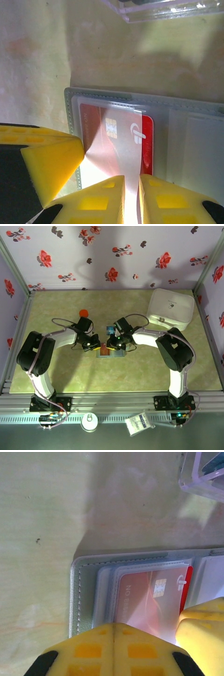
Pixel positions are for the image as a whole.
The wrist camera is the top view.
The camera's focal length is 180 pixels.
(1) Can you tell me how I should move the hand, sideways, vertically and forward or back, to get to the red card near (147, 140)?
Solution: 0.8 cm to the right, then 1.8 cm up, then 1.3 cm forward.
